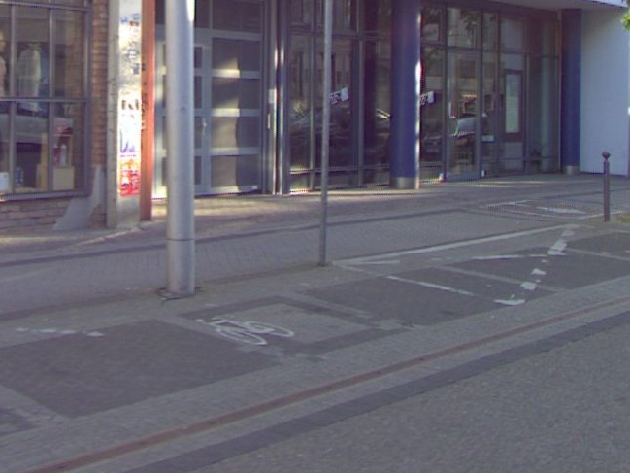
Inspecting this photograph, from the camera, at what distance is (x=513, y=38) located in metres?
24.4

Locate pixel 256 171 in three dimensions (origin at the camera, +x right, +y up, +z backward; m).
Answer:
(-0.92, 0.97, -15.55)

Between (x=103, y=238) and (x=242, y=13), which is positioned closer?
(x=103, y=238)

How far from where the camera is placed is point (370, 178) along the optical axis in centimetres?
1837

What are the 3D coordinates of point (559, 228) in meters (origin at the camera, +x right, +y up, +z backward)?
(2.92, 0.15, -13.09)

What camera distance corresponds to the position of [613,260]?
36.0 ft

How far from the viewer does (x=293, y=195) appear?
1499 cm

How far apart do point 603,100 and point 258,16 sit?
35.6ft

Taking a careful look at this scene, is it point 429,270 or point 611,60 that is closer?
point 429,270

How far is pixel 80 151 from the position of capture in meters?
11.4

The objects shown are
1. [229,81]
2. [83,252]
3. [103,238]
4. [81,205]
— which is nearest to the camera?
[83,252]

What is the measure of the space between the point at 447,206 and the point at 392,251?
4.50 metres

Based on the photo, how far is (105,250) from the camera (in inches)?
376

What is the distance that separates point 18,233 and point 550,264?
545cm

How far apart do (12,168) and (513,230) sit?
6101mm

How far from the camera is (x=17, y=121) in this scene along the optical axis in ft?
38.7

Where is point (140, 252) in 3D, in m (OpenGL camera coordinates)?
(-1.71, -0.17, -9.49)

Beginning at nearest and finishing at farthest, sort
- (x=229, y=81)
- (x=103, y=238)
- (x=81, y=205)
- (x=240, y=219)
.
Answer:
(x=103, y=238) → (x=81, y=205) → (x=240, y=219) → (x=229, y=81)

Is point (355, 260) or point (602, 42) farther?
point (602, 42)

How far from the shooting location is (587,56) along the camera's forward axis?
23.5 metres

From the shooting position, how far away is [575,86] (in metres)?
22.9

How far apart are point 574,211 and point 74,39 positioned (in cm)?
777

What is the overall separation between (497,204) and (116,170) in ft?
21.7
